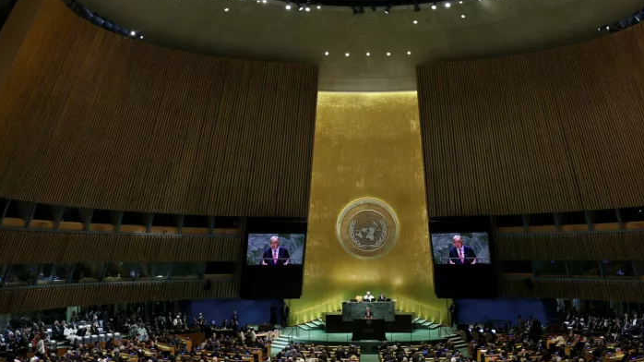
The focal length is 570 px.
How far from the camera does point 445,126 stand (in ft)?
71.5

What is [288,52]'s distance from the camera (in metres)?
22.2

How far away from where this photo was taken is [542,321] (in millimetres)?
23518

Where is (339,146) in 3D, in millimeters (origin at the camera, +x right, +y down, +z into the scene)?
(844, -1591, 26183)

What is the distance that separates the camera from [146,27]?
1988 centimetres

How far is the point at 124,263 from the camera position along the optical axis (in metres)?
21.4

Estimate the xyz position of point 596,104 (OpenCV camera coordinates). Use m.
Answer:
(9.10, -2.52, 18.32)

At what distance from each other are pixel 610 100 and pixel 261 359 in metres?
13.9

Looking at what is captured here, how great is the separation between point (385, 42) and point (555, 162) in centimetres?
765

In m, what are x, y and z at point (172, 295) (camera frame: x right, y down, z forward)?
(-5.39, 4.14, 21.53)

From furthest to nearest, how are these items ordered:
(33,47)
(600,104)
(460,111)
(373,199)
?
1. (373,199)
2. (460,111)
3. (600,104)
4. (33,47)

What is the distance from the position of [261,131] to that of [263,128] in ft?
0.42

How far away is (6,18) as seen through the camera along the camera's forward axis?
15974 mm

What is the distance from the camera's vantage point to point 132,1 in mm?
18130

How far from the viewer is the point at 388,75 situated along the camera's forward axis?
24.2 meters

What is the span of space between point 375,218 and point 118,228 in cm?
1100

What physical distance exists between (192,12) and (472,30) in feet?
32.0

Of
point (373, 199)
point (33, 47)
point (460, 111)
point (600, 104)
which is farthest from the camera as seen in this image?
point (373, 199)

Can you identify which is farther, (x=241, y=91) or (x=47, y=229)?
(x=241, y=91)

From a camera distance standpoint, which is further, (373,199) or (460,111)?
(373,199)

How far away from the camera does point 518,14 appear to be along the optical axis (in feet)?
61.6

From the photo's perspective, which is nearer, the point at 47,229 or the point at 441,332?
the point at 47,229

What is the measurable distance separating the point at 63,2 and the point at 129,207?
6893 millimetres
